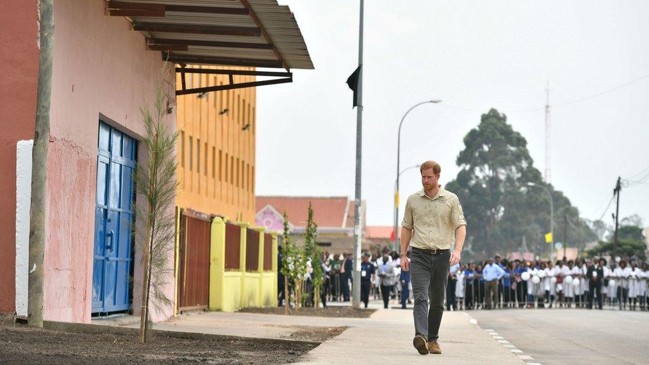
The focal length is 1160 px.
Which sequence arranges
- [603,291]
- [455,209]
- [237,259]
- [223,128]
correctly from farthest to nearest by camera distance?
[223,128], [603,291], [237,259], [455,209]

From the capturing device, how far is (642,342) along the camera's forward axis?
1772cm

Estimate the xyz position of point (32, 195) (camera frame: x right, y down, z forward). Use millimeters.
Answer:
(-3048, 139, 12133)

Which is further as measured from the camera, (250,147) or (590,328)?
(250,147)

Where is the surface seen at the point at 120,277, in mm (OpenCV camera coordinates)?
(-3054, 1425, 17391)

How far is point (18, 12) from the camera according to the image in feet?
40.9

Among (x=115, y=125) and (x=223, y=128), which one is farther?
(x=223, y=128)

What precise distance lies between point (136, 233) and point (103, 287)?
3861 millimetres

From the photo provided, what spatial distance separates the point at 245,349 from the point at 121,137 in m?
5.46

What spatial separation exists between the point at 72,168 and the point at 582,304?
3113 cm

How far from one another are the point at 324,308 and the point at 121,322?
48.1 ft

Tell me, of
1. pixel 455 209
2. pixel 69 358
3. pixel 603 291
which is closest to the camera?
pixel 69 358

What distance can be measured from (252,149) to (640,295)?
27.1 metres

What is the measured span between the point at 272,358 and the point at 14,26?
4.51 metres

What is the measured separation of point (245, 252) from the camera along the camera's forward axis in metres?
29.4

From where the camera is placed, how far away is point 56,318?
1315cm

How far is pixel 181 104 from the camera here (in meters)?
43.2

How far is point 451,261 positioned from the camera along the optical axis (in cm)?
1251

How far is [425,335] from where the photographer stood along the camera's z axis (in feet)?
40.4

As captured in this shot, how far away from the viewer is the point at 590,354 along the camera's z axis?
14781mm

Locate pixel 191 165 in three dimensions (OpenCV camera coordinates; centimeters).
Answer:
(-538, -67, 4681)

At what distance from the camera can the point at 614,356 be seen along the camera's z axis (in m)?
14.5

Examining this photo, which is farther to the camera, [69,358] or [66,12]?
[66,12]
